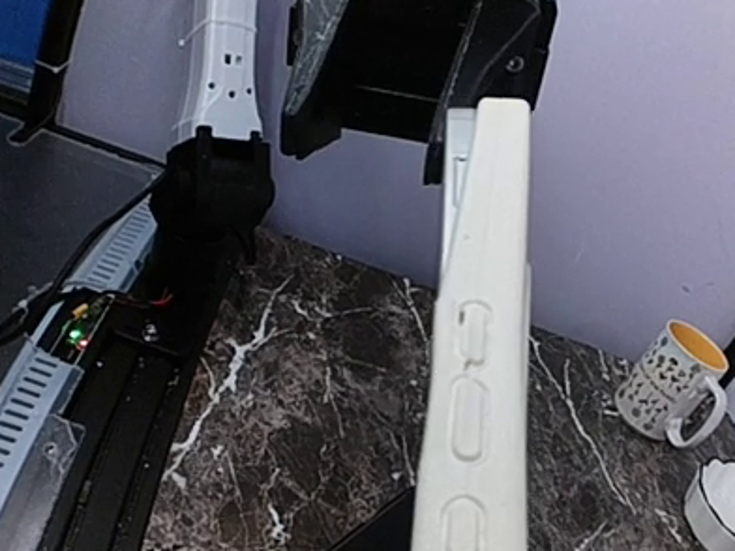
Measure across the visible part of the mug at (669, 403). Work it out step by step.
Actual span ~ 13.2 cm
Edges: (646, 435), (714, 345)
Span in pixels = sqrt((714 - 646)**2 + (435 - 345)**2) = 113 px
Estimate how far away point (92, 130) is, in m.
0.65
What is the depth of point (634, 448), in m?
0.69
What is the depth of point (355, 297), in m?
0.67
